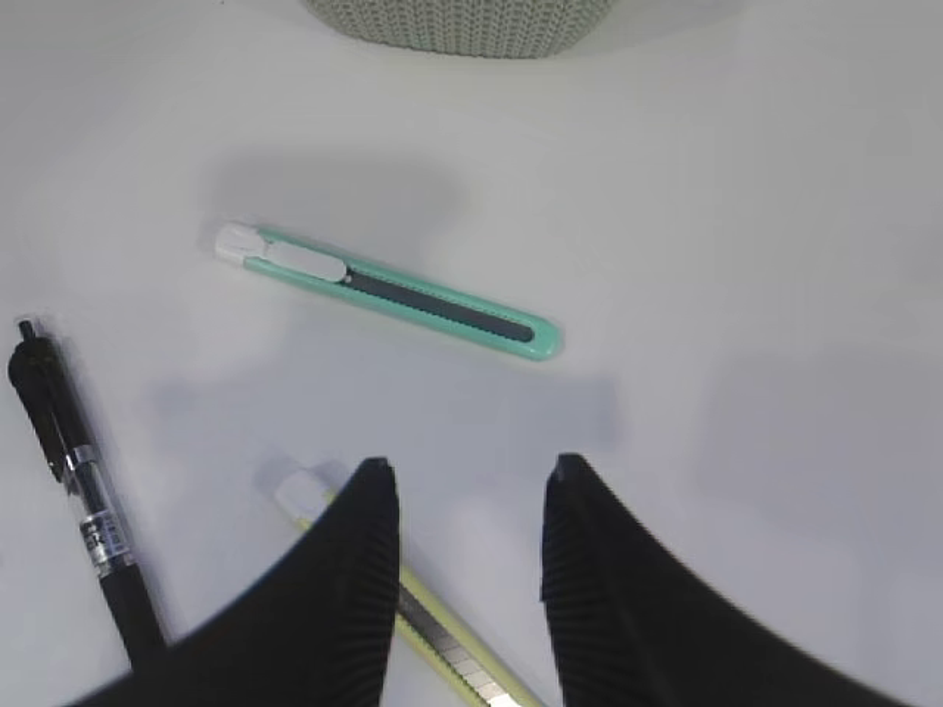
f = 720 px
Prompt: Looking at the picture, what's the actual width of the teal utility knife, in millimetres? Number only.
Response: 15

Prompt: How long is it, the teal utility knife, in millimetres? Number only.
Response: 129

